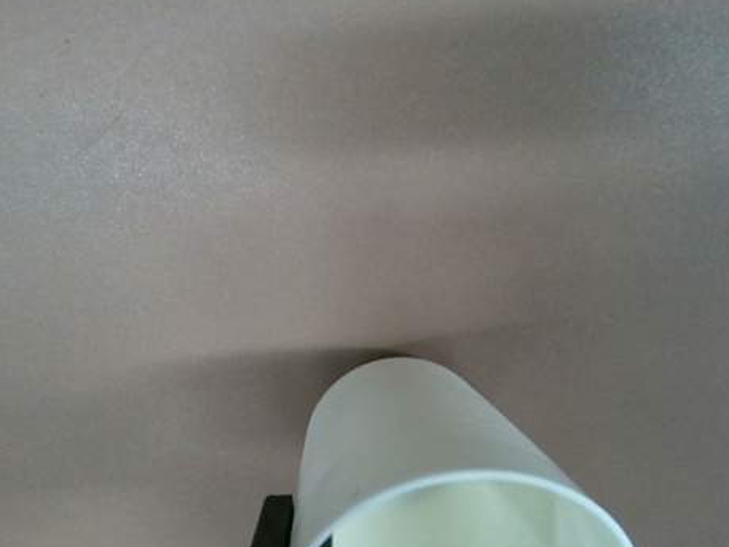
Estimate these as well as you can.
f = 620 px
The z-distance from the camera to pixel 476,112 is 18.3 cm.
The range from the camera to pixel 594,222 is 19.0 cm.
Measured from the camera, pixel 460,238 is 19.1 cm away.
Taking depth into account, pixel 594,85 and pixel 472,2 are 4.1 cm apart.
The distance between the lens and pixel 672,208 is 19.0 cm.
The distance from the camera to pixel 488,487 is 19.1 cm.
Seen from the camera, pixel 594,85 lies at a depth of 18.1 cm.
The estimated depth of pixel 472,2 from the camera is 17.6 cm.
